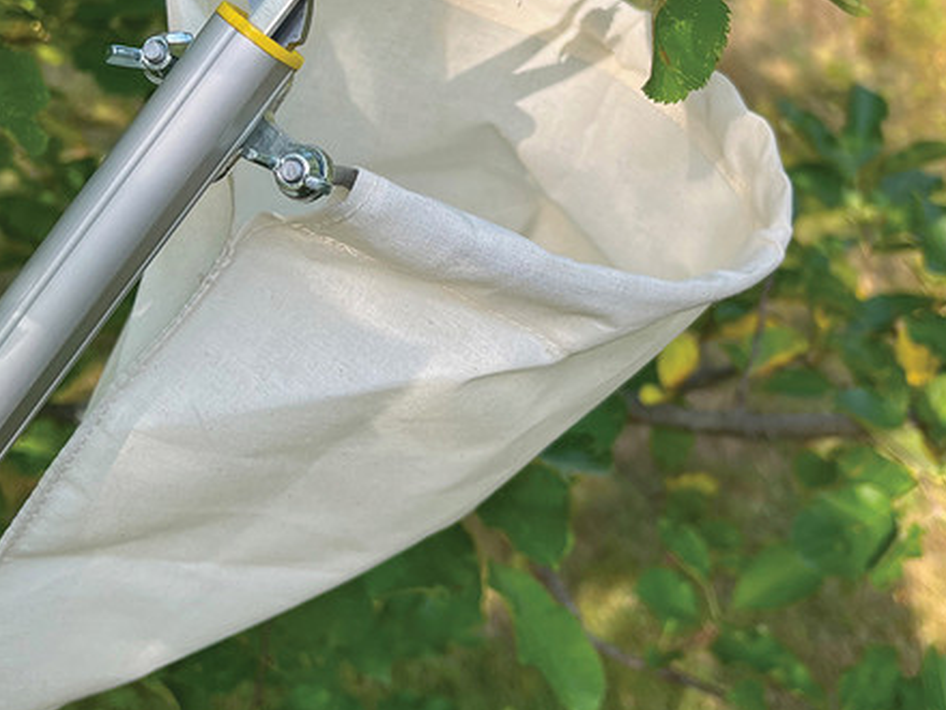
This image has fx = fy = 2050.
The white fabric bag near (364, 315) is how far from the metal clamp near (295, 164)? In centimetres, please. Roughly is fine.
10 cm
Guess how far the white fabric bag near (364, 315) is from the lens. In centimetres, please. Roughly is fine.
66 cm
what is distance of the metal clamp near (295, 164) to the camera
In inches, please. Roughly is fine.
23 in
